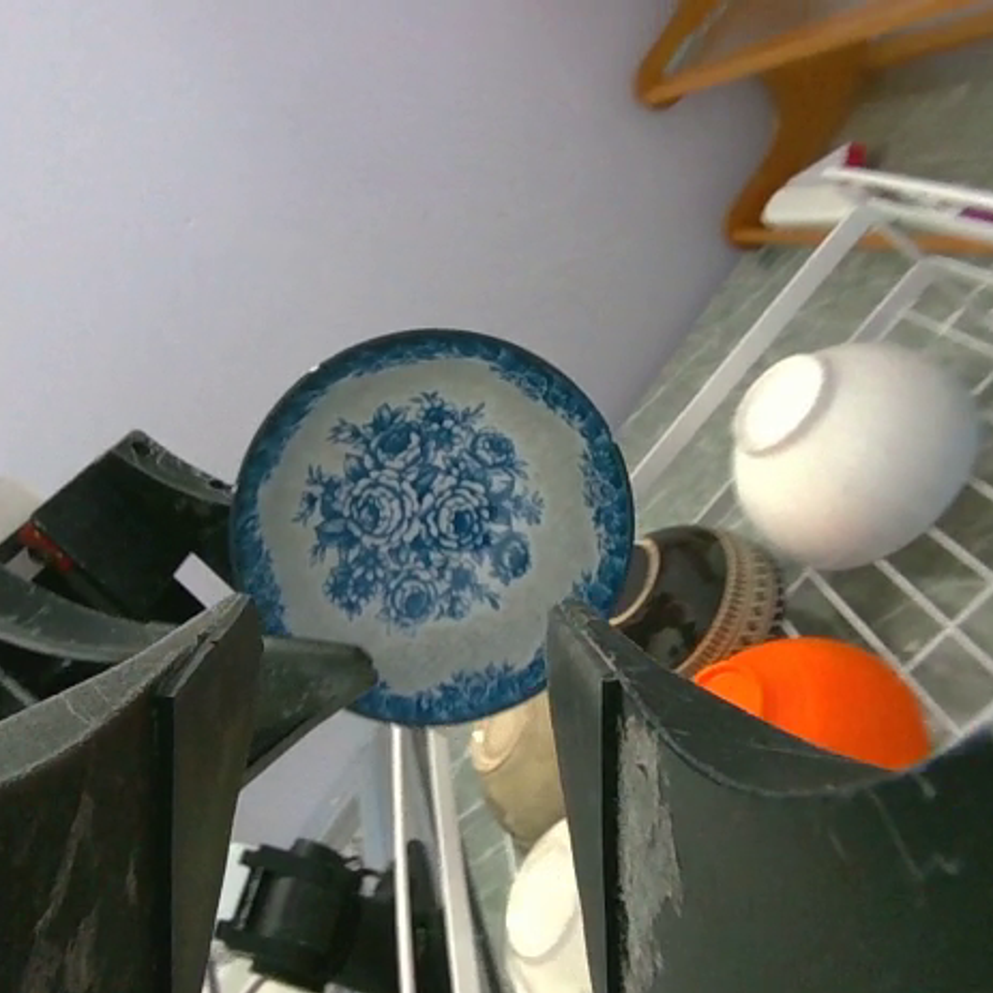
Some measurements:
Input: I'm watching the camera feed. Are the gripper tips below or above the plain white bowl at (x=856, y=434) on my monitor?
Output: The gripper tips appear below the plain white bowl at (x=856, y=434) in the picture.
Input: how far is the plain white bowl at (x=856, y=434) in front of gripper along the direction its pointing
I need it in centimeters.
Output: Something like 18.0 centimeters.
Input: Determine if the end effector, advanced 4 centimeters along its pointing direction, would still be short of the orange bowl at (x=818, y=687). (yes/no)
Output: Yes
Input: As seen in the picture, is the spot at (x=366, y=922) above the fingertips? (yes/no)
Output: No.
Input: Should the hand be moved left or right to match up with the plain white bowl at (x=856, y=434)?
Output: That's right.
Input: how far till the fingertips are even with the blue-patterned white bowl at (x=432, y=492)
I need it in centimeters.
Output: 9.0 centimeters from the fingertips.
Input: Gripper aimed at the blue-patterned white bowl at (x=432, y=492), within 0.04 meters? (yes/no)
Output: No
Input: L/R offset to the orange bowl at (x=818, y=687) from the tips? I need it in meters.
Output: Just about 0.155 meters right.
